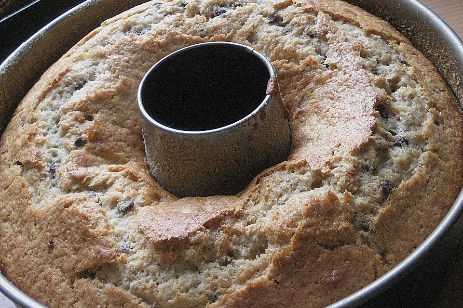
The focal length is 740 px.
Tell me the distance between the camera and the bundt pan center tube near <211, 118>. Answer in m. ~0.40 m
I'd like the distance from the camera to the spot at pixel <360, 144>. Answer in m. ~0.34 m
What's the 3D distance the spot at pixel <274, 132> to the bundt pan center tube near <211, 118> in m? ~0.05 m
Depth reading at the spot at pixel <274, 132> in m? ~0.36 m
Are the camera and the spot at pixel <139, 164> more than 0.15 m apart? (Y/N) Y
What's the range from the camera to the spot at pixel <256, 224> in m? ~0.33 m
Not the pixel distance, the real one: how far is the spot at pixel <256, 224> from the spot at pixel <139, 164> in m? ~0.08 m
